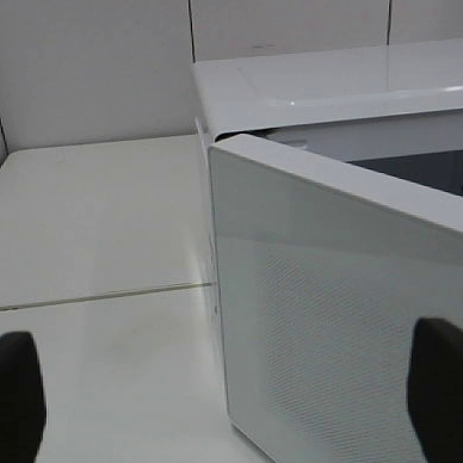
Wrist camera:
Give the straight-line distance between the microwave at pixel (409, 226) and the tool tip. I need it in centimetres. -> 18
